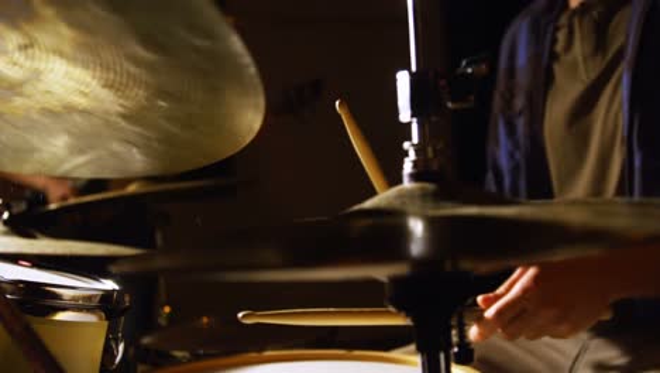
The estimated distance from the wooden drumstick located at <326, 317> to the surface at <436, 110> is 0.30 meters.
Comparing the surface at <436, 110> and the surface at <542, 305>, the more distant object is the surface at <542, 305>.
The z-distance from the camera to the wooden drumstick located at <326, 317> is 1.24 meters.
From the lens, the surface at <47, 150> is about 1.36 meters away.
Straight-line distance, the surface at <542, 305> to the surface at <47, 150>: 0.66 meters.
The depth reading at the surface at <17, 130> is 1.34 meters.
